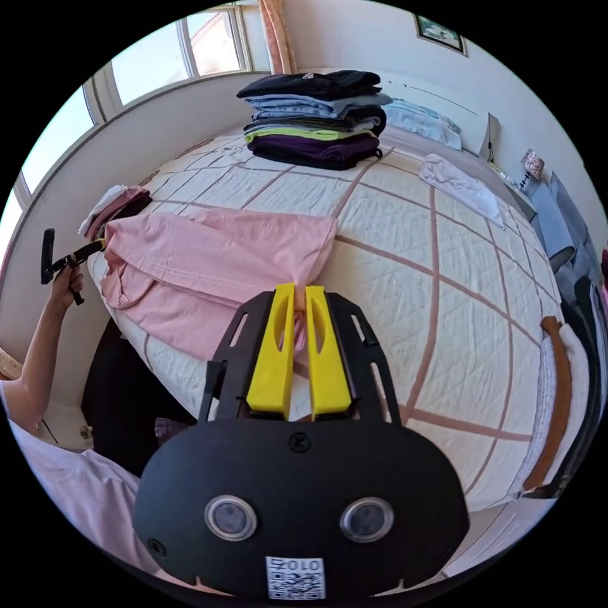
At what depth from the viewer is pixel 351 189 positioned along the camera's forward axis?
1.066 ft

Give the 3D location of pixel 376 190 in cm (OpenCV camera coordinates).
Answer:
(16.2, -26.9, 32.5)

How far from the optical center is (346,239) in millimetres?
263

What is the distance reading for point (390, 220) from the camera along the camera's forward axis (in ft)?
0.92

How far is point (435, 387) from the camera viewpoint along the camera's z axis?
0.17 m

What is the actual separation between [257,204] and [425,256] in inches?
12.92

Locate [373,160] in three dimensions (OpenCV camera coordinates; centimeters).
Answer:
(21.9, -47.0, 41.2)

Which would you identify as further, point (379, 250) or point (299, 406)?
point (379, 250)

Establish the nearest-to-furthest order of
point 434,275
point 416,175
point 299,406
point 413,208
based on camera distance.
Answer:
point 299,406 < point 434,275 < point 413,208 < point 416,175

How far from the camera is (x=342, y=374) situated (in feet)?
0.23

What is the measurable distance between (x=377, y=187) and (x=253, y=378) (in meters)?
0.45

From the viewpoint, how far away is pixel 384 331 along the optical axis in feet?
0.66

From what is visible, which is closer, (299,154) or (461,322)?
(461,322)

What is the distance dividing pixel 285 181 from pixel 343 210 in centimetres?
18.1

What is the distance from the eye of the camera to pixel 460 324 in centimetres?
19.2

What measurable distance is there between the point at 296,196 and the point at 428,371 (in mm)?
380

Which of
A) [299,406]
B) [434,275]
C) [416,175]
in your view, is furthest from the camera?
[416,175]

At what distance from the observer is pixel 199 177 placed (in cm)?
43.8

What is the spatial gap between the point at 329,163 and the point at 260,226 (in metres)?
0.31

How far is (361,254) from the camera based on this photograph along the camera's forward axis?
0.816ft

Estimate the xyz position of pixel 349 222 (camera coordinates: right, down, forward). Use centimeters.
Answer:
(7.8, -15.1, 27.8)

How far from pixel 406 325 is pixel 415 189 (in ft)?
1.26

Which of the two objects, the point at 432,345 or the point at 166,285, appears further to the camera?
the point at 166,285
